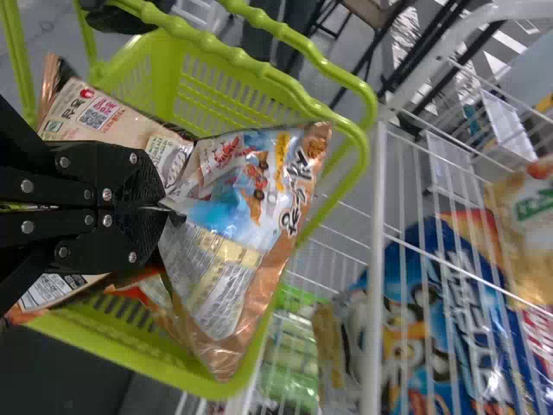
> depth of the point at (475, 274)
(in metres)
0.390 meters.
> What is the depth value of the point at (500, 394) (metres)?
0.328 meters.
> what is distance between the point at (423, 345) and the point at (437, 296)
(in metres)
0.059 meters.
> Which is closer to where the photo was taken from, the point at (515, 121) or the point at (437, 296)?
The point at (437, 296).
